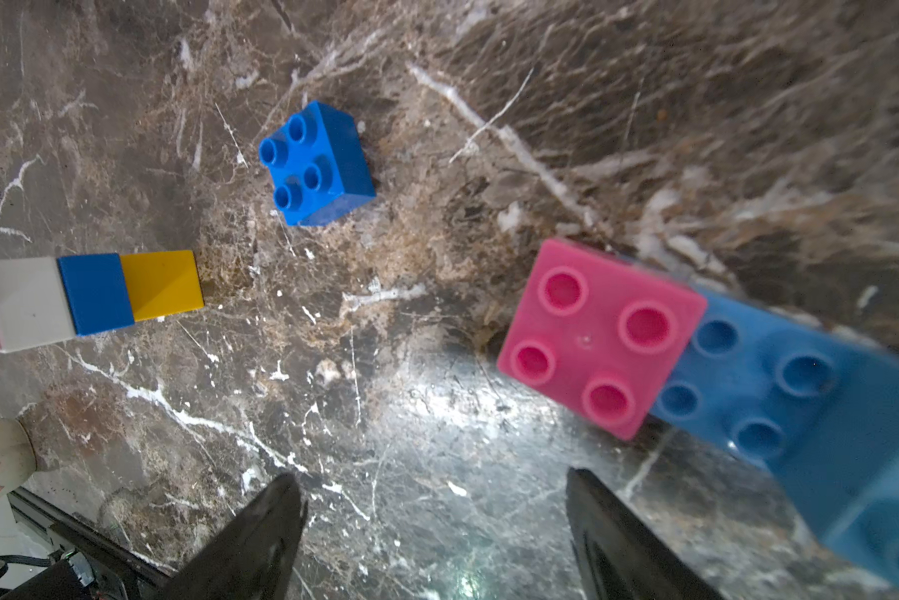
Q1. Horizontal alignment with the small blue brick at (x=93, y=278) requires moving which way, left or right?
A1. left

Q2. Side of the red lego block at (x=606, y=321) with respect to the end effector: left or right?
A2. Confirmed: right.

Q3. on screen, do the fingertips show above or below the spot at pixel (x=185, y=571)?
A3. The fingertips appear above the spot at pixel (x=185, y=571) in the 2D image.

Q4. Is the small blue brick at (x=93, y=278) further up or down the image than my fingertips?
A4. The small blue brick at (x=93, y=278) is further up in the image.

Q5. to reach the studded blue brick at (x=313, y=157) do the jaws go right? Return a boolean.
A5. False

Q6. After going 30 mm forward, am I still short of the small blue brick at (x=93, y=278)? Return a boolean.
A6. True

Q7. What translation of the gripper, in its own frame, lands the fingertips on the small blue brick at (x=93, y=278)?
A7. In gripper coordinates, the offset from the fingertips to the small blue brick at (x=93, y=278) is 149 mm to the left, 30 mm up and 71 mm forward.

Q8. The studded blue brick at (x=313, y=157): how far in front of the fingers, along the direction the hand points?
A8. Approximately 65 mm.

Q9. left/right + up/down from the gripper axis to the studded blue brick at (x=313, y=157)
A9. Shift 44 mm to the left and 76 mm up.

